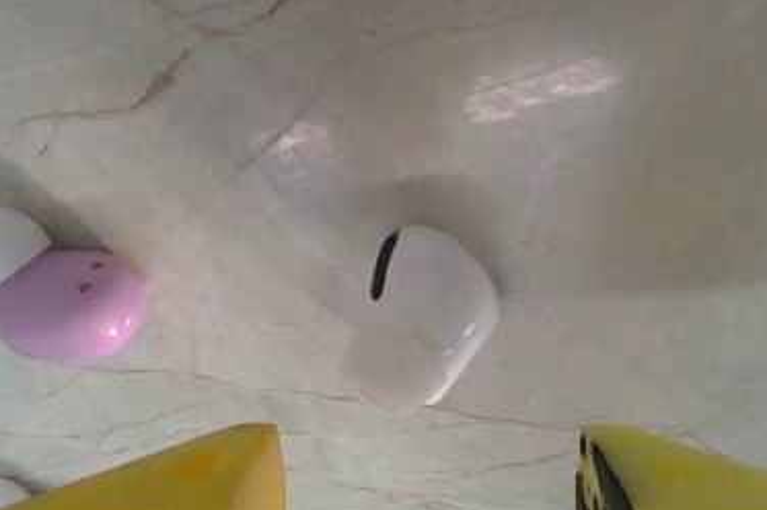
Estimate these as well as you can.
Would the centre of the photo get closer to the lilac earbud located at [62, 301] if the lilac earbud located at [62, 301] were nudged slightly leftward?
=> No
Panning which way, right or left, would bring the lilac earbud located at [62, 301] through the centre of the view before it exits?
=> Left
